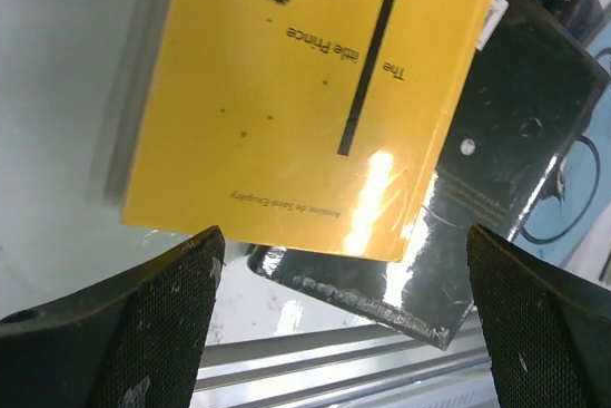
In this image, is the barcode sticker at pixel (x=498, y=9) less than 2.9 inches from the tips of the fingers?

nope

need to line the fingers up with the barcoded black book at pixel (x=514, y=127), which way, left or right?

right

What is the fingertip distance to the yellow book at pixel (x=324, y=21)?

3.9 inches

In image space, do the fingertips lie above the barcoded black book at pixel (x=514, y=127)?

nope

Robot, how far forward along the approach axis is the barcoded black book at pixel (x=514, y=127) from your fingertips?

4.5 inches

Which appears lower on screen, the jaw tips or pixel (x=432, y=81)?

the jaw tips

